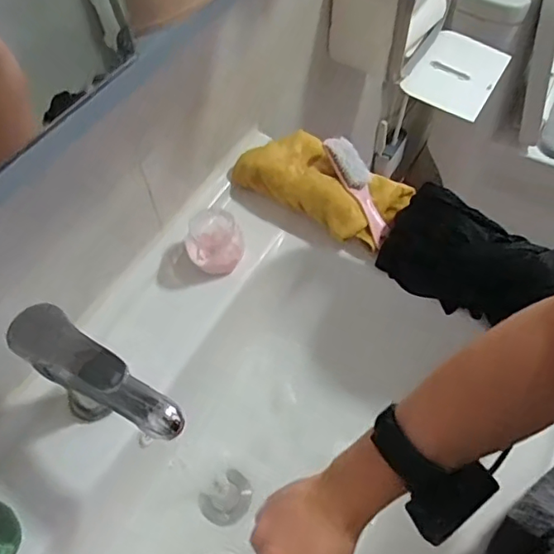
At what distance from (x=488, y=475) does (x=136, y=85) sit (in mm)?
442

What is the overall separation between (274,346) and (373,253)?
0.542 ft

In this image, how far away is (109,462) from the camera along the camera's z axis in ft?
1.977

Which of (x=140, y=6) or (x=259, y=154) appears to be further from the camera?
(x=259, y=154)

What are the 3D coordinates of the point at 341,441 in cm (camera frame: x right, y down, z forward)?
(7.5, 19.2, 64.7)

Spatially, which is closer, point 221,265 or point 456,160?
point 221,265

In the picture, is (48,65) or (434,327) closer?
(434,327)

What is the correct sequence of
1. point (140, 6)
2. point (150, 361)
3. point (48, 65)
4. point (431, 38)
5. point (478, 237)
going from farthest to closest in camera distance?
point (48, 65) > point (431, 38) > point (150, 361) > point (478, 237) > point (140, 6)

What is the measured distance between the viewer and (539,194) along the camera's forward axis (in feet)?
4.339

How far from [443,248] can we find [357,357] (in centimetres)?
16.4

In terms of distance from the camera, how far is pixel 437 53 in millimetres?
847

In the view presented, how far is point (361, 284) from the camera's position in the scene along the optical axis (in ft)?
2.050

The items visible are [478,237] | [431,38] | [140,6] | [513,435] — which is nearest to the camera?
[140,6]

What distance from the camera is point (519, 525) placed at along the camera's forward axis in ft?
1.353

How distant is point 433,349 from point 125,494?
37.3cm

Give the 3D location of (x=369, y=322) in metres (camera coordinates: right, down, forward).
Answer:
(0.107, 0.052, 0.632)

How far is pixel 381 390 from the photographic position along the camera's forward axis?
0.639 m

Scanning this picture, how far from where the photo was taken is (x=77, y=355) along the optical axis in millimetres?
396

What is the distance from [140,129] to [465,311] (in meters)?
0.394

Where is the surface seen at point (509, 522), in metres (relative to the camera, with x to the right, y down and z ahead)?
(0.175, 0.184, 0.421)

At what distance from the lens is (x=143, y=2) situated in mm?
326

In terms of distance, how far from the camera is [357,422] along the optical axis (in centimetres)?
64.6

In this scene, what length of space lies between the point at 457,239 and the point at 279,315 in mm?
225
